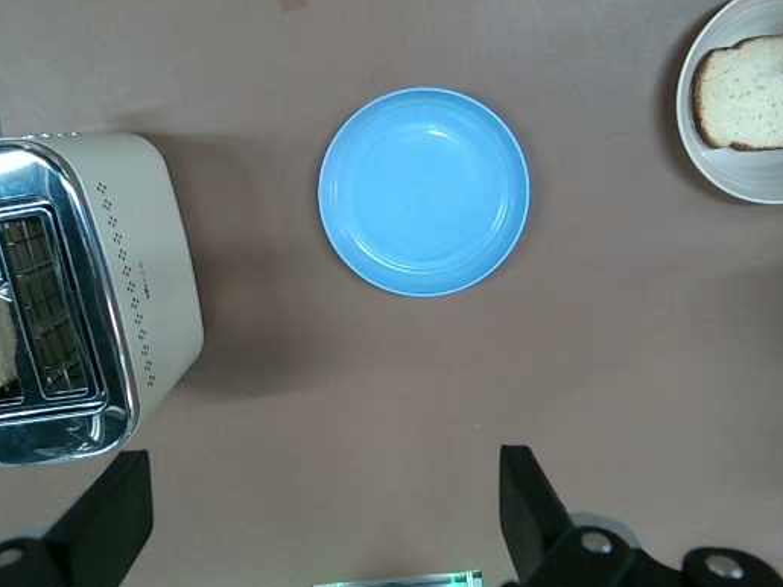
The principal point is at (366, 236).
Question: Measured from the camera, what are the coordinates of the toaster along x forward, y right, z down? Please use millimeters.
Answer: (417, -208, -11)

